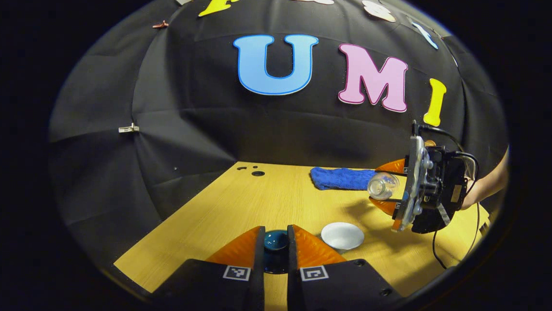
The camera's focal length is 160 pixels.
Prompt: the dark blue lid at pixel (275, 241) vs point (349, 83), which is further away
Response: point (349, 83)

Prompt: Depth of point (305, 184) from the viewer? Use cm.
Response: 54.2

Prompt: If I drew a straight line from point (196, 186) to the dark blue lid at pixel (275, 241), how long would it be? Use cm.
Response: 73.1

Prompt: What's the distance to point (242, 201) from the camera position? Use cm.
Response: 41.9

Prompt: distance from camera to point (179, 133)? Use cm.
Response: 60.2

